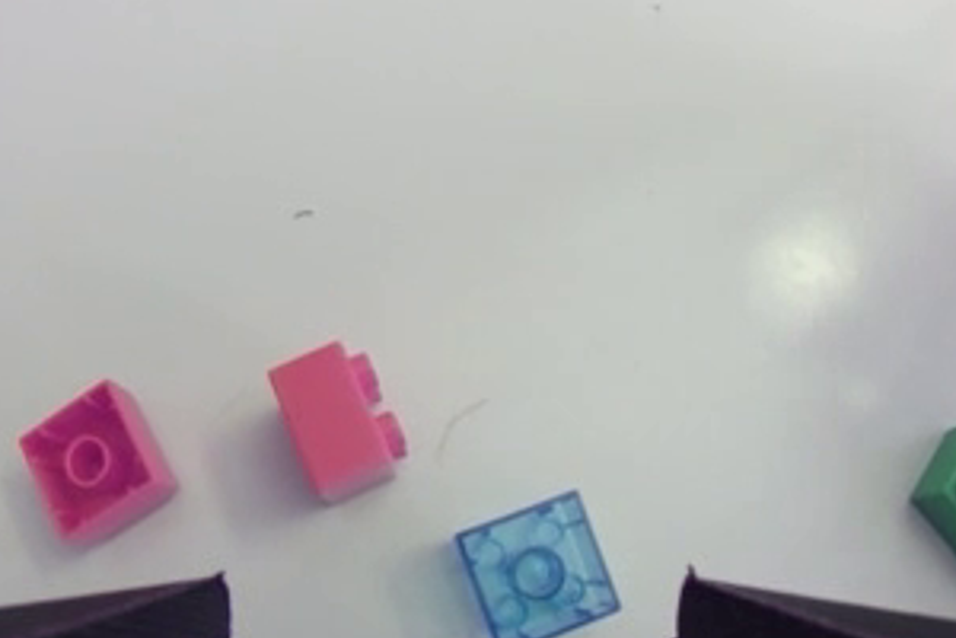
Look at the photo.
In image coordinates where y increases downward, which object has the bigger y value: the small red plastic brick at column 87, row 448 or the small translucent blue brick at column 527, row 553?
the small translucent blue brick

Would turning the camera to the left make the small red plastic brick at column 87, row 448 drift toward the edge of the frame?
no

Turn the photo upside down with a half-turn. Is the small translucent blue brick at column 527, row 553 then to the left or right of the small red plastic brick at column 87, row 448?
left

